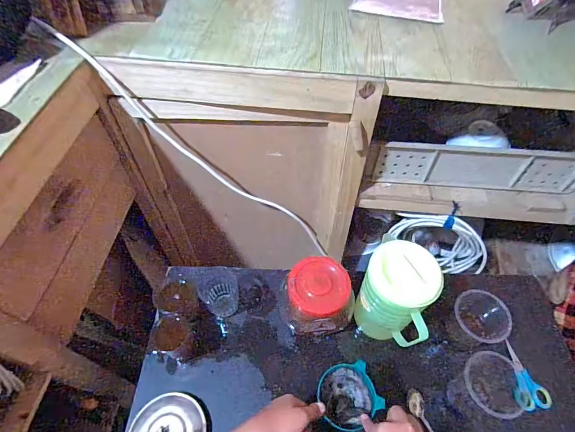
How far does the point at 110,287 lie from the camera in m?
0.862

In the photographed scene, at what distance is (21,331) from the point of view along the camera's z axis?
1.939 feet

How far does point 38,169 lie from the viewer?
1.928ft

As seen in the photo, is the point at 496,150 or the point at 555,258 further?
the point at 555,258

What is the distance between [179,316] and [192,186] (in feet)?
1.470

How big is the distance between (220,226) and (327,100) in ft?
1.860

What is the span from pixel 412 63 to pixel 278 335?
1.956 ft

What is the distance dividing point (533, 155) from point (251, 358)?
0.820m

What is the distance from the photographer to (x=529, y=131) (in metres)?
0.871

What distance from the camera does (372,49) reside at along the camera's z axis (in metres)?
0.703

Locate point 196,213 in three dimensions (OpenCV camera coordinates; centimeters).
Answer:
(-27.9, -0.6, 106.2)

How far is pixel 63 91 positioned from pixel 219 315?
1.623 ft

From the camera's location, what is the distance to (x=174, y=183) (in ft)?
3.198

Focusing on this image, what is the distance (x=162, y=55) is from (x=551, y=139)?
0.957 m

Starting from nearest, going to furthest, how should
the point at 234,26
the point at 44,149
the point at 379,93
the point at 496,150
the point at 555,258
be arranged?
the point at 44,149 < the point at 379,93 < the point at 234,26 < the point at 496,150 < the point at 555,258

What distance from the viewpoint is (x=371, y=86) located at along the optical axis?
65.5cm

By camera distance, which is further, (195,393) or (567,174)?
(567,174)

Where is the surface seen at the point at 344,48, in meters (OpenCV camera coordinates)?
(0.118, -0.345, 0.703)

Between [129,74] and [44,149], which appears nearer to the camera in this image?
[44,149]

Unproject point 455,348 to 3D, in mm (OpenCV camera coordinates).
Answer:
(319, 251, 635)

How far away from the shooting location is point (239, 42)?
705 millimetres

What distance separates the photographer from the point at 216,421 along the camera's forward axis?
1.889 ft

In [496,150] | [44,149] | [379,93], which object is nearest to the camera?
[44,149]
